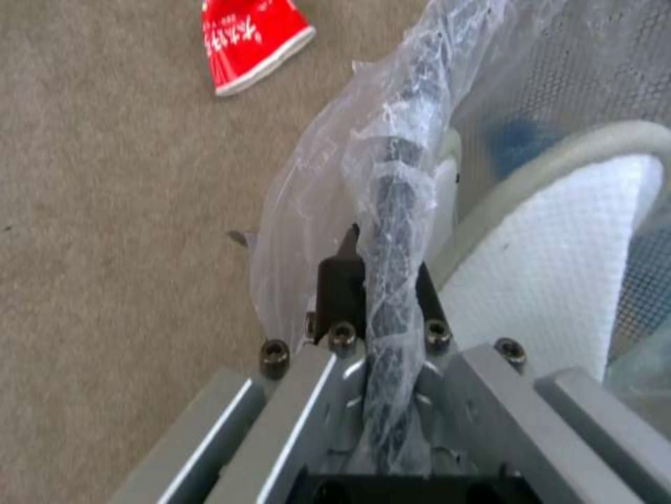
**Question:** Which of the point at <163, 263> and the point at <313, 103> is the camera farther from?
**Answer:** The point at <313, 103>.

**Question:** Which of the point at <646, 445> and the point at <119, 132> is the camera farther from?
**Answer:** The point at <119, 132>.

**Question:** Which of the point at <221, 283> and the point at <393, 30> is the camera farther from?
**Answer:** The point at <393, 30>.

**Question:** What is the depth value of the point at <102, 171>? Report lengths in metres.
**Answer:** Roughly 0.411 m.

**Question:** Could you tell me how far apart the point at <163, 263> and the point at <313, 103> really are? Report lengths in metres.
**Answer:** Roughly 0.251 m.

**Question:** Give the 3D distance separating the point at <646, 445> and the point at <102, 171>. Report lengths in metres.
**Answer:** Roughly 0.494 m.

